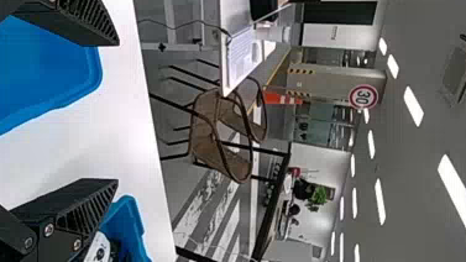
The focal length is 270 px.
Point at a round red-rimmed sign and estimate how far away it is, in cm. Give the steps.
Pixel: (362, 97)
Opposite edges: (364, 84), (364, 108)
Size in pixels = 108 − 84 = 24 px
True size ≈ 42.9 cm
Depth = focal length × true size / size in pixels = 270 × 42.9 / 24 = 482.6 cm
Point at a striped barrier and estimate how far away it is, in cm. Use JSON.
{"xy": [302, 72], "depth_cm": 801.7}
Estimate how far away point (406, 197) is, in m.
4.62
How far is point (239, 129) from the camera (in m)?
2.11
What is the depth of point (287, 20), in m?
7.36
